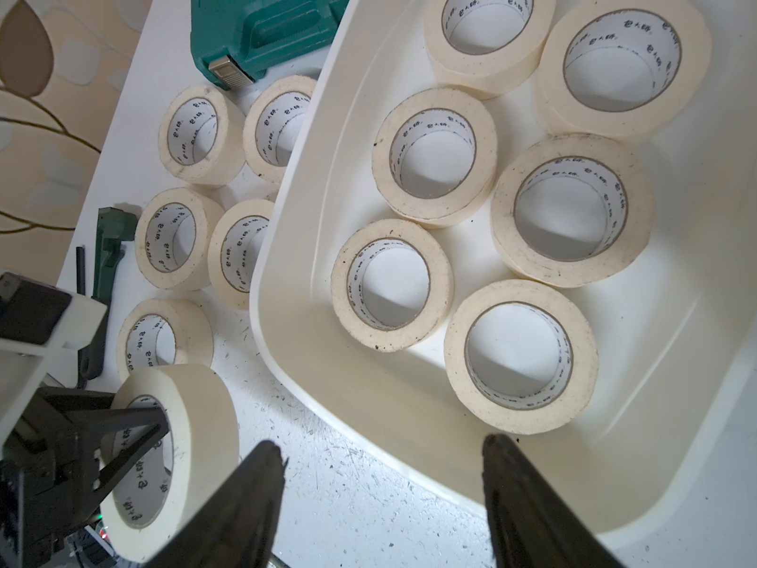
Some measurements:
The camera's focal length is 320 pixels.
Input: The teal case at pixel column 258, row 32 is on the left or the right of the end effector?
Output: left
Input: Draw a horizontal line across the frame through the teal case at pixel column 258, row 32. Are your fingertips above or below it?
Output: below
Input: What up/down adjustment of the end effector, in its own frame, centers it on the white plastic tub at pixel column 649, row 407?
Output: down: 9.0 cm
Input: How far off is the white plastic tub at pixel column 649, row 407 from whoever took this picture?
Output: 22.7 cm
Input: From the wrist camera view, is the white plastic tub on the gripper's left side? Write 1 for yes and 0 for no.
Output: 0
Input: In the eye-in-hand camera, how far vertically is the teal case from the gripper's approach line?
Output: up: 16.2 cm
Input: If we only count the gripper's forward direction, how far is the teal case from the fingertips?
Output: 38.5 cm
